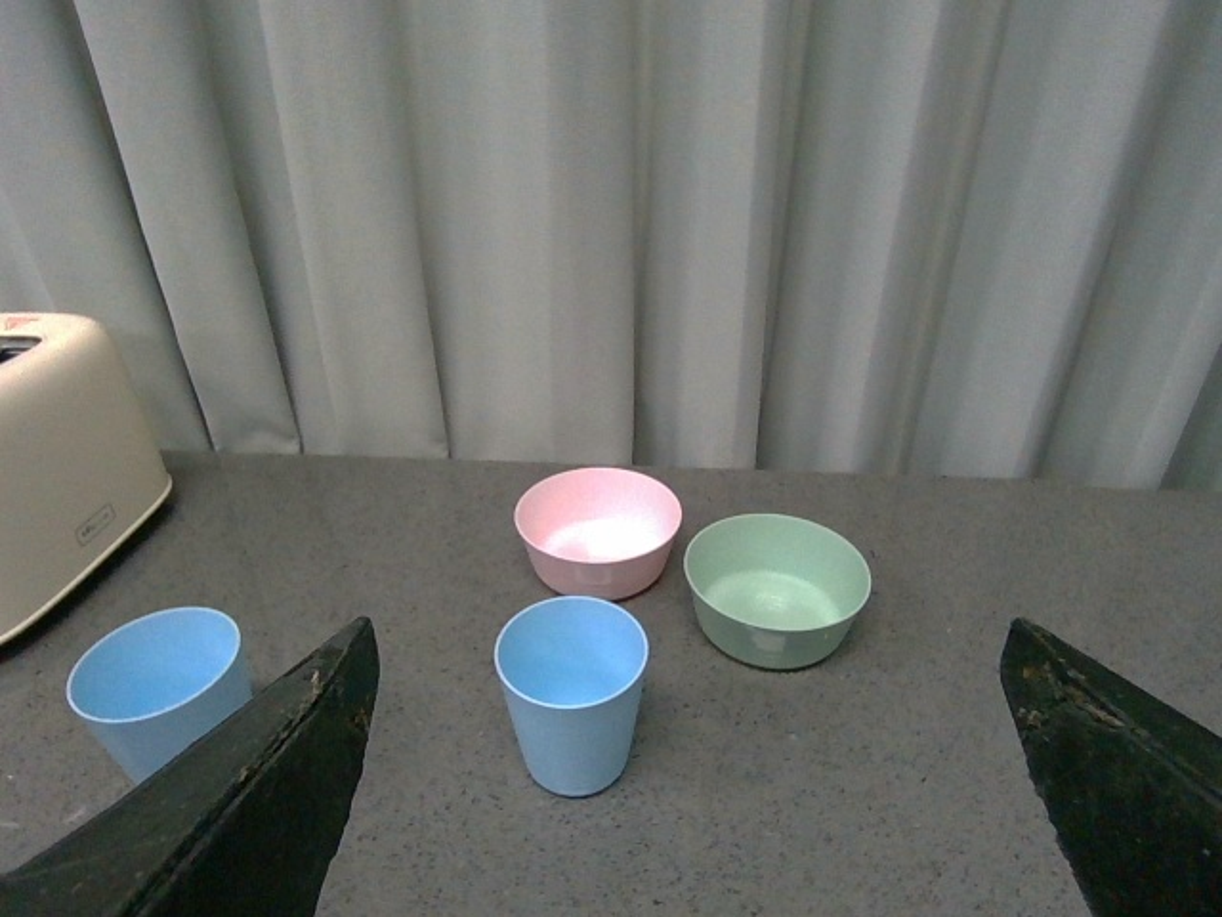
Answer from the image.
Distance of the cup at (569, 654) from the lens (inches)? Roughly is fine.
17

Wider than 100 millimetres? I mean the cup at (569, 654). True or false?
False.

